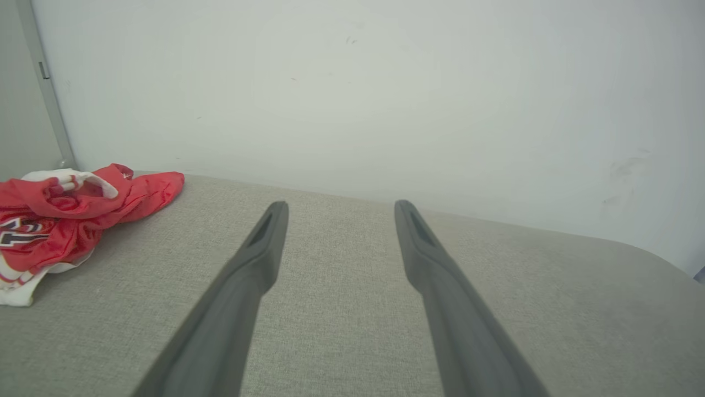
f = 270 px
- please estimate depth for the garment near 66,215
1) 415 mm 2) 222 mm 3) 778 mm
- 2
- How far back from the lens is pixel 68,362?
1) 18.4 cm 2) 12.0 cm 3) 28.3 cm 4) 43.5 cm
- 1
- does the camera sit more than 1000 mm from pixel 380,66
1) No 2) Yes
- 1
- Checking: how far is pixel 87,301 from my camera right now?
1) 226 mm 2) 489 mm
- 1
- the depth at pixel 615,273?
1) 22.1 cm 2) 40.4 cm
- 2
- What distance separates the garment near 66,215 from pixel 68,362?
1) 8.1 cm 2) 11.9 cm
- 2
